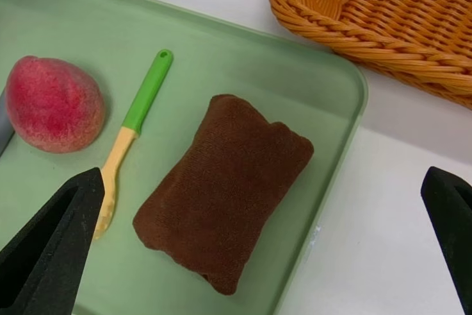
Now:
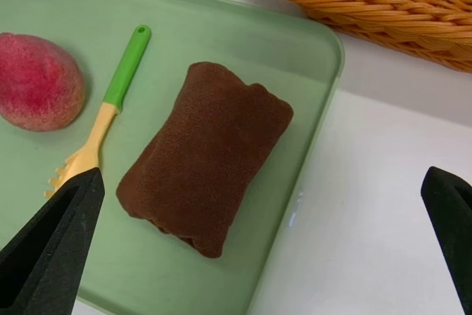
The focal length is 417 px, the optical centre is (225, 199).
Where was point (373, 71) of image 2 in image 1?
[396, 110]
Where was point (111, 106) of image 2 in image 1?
[130, 131]
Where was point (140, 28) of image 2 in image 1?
[162, 53]
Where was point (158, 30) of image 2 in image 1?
[180, 55]
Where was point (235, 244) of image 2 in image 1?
[249, 278]
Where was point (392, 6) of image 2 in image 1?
[422, 56]
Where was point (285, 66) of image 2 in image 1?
[307, 100]
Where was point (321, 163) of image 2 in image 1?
[339, 201]
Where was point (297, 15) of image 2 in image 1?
[321, 48]
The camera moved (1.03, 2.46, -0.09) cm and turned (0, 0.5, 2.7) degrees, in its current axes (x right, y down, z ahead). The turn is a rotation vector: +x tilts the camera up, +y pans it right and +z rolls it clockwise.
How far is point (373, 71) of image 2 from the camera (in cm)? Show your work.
Match in image 1: (396, 110)
Lens distortion: small
With the camera's turn undone = (396, 110) rotated by (0, -0.5, -2.7) degrees = (387, 102)
Shift in y = 102 − 71 = 31 px
Pixels from centre = 102 − 199 = -97 px
Depth = (focal length × move down − pixels from centre × move ahead) / shift = (417 × 2.46 − (-97) × (-0.09)) / 31 = (1025.82 − 8.73) / 31 = 1017.09 / 31 = 32.8 cm
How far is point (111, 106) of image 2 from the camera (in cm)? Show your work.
Match in image 1: (130, 131)
Lens distortion: small
With the camera's turn undone = (130, 131) rotated by (0, -0.5, -2.7) degrees = (123, 136)
Shift in y = 136 − 106 = 30 px
Pixels from centre = 136 − 199 = -63 px
Depth = (focal length × move down − pixels from centre × move ahead) / shift = (417 × 2.46 − (-63) × (-0.09)) / 30 = (1025.82 − 5.67) / 30 = 1020.15 / 30 = 34.0 cm
